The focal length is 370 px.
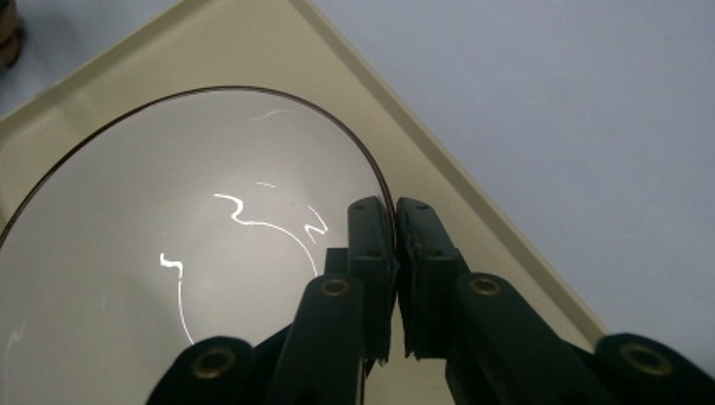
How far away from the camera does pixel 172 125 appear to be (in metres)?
0.133

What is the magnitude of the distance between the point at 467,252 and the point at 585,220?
7.2 centimetres

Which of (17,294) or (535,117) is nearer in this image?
(17,294)

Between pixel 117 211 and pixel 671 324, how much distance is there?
272 mm

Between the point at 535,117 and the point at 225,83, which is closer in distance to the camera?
the point at 535,117

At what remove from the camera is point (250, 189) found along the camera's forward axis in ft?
0.492

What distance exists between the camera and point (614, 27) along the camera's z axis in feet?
0.787

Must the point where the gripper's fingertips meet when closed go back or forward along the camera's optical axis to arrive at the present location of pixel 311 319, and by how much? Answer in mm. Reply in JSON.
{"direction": "back", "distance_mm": 51}

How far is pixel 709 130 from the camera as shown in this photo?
216mm

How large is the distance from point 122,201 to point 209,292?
0.167 ft

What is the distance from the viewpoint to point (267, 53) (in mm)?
264

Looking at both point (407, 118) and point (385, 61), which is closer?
point (407, 118)

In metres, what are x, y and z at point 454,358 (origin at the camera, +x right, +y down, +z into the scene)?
(0.019, 0.031, 0.072)

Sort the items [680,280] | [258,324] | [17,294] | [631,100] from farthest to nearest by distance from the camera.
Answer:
1. [631,100]
2. [680,280]
3. [258,324]
4. [17,294]

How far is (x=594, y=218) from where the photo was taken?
0.212 m

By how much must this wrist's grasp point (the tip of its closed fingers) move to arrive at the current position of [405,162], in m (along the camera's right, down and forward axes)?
(0.022, -0.034, 0.119)

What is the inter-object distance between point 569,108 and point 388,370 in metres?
0.194

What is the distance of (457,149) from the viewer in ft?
0.759

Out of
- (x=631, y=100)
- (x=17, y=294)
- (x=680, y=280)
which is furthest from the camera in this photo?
(x=631, y=100)

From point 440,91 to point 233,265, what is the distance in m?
0.171

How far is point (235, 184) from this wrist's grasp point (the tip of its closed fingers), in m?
0.071

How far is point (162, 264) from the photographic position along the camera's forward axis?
15.2 centimetres

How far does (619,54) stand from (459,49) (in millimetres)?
101

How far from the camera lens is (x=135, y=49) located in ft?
0.903

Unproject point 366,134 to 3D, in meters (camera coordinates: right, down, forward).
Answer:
(0.007, -0.045, 0.240)

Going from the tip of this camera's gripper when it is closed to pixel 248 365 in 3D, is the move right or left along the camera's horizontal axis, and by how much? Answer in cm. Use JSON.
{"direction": "left", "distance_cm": 2.5}

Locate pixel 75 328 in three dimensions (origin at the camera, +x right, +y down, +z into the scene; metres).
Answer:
(-0.096, 0.043, 0.125)
